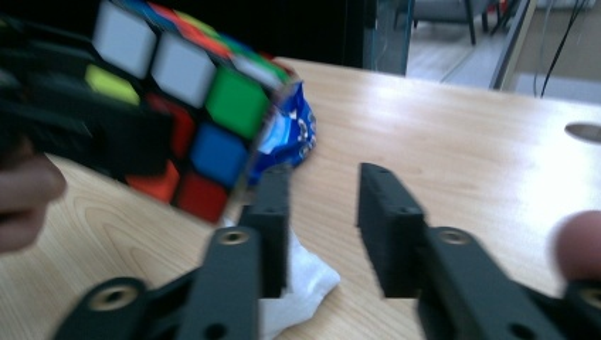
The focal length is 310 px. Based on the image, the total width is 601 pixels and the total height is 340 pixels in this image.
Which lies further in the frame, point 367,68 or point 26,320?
point 367,68

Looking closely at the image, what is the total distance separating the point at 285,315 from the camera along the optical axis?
0.615 feet

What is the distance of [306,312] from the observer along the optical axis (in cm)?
19.0

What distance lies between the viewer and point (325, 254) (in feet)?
0.76

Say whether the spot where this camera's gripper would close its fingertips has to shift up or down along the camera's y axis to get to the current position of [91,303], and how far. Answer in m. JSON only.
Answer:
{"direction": "down", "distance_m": 0.018}

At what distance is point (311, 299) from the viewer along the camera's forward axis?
0.627 feet

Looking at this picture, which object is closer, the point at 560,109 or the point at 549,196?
the point at 549,196

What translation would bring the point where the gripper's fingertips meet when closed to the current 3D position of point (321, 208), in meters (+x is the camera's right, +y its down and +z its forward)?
(0.010, 0.028, 0.160)

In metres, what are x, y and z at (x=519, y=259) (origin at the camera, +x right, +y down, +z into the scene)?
(0.155, 0.063, 0.215)

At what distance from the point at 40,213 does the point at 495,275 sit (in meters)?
0.19

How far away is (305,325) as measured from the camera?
190 mm

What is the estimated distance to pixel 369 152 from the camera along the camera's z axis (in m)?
0.34

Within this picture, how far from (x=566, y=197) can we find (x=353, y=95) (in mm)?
288

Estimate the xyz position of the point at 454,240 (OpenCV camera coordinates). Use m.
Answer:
(0.035, 0.016, 0.069)

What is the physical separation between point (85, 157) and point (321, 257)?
0.18m

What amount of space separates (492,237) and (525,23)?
1424 millimetres

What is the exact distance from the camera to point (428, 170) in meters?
0.31

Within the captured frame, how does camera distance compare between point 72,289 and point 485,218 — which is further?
point 485,218

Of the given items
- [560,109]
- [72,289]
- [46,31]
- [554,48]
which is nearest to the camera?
[46,31]

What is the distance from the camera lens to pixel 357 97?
0.46 meters

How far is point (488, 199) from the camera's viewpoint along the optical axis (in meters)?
0.27

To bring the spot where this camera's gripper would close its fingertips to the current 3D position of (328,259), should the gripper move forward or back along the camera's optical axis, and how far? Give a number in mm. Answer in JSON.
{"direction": "forward", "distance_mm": 116}

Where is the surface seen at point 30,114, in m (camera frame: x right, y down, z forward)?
(-0.071, -0.015, 0.080)

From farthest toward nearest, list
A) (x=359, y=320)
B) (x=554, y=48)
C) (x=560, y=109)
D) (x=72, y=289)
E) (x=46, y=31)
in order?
1. (x=554, y=48)
2. (x=560, y=109)
3. (x=72, y=289)
4. (x=359, y=320)
5. (x=46, y=31)

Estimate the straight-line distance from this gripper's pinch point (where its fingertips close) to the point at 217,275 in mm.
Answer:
61

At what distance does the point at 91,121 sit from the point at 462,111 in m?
0.42
